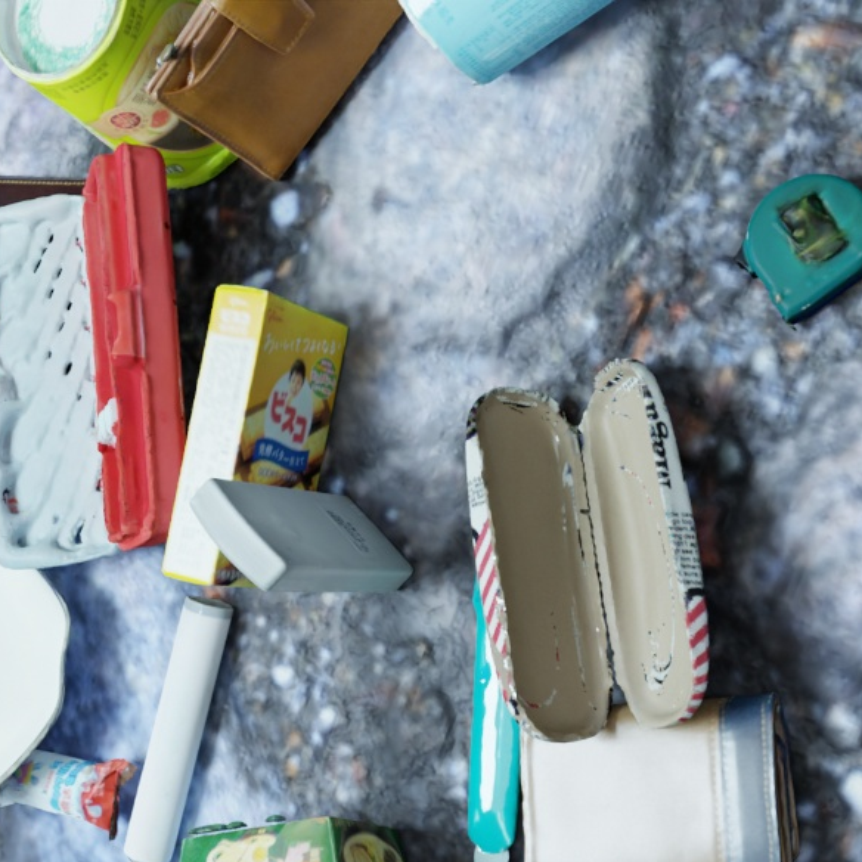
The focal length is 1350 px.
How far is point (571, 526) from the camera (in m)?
0.542
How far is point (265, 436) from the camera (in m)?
0.643
